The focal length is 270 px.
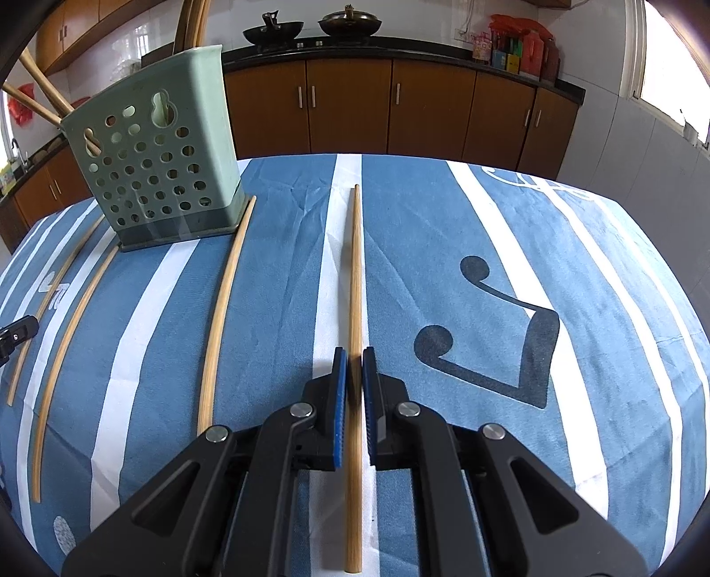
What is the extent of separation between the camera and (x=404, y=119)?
3.544 feet

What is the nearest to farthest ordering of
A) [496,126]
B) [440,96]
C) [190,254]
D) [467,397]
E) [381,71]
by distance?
[467,397]
[190,254]
[381,71]
[440,96]
[496,126]

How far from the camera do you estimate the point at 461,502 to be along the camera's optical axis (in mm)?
41

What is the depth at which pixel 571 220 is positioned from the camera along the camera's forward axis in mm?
229

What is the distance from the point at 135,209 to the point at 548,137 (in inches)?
69.32

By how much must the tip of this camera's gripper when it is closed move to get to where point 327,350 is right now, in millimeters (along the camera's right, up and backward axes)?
(-15, 6, -2)

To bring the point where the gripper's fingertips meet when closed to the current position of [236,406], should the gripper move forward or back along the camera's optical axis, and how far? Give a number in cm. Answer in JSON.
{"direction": "back", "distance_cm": 1.9}

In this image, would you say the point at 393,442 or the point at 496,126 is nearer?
the point at 393,442

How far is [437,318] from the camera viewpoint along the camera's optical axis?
145 mm

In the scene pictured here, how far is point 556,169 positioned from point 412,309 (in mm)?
1804

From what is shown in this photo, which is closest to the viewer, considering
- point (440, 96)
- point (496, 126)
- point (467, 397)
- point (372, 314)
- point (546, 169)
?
point (467, 397)

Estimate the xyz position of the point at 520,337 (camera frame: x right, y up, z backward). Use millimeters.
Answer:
(95, -28, -136)

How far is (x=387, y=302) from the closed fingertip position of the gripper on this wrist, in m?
0.040

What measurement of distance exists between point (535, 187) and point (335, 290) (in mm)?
293

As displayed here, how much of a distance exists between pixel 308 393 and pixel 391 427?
33mm

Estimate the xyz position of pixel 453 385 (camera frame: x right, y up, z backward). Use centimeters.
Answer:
(4.7, -4.6, -11.9)

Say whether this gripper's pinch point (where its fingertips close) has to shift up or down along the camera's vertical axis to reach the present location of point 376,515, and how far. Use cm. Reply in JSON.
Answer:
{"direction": "down", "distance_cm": 5.4}

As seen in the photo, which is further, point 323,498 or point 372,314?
point 372,314

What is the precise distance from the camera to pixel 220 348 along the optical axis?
0.423ft

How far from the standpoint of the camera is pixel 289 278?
16.2 centimetres

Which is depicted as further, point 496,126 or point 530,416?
point 496,126

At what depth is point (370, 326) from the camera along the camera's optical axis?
14.1 centimetres

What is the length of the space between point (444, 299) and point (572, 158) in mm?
1749

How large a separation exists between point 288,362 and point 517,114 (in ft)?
5.090

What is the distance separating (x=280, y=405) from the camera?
0.112 meters

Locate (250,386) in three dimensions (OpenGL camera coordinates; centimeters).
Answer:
(-4.9, -4.6, -11.7)

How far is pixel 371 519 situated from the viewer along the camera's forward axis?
0.262 feet
